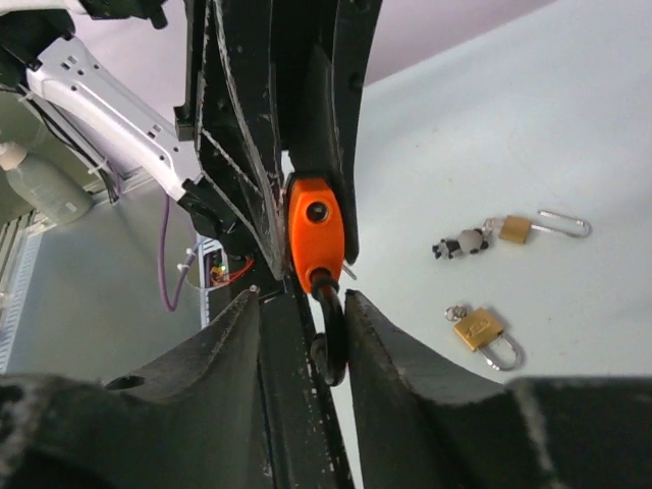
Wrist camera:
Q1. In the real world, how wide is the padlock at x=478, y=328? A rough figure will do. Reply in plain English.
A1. My estimate is 31 millimetres.

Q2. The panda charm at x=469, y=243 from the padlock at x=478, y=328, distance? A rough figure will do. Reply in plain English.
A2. That's roughly 101 millimetres.

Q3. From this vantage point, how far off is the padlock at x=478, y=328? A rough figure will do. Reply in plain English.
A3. 425 millimetres or so.

